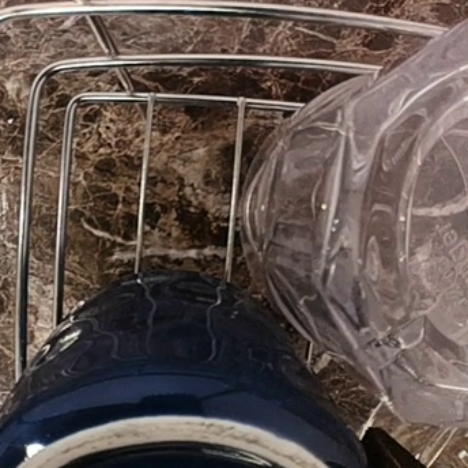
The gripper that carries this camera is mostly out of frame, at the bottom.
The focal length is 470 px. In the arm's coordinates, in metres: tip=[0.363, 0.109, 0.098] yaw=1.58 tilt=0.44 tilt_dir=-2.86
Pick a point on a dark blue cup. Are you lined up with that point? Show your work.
Dark blue cup: pixel (165, 423)
Going straight down, the gripper lands at: (171, 460)
Error right in the picture ≈ 0.003 m
Error up in the picture ≈ 0.023 m
Picture right, in the arm's axes = (cos(yaw), sin(yaw)) = (cos(1.58), sin(1.58)) = (-0.009, 1.000)
Picture up, in the arm's axes = (-sin(yaw), cos(yaw)) = (-1.000, -0.009)
Move = error right × picture right + error up × picture up = 0.003 × (-0.009, 1.000) + 0.023 × (-1.000, -0.009) = (-0.023, 0.003) m
Goal = tip + move = (0.363, 0.109) + (-0.023, 0.003) = (0.340, 0.112) m
Length of the move = √((-0.023)² + 0.003²) = 0.023 m
Lined up (within 0.02 m)? 0.023 ≥ 0.02, so no
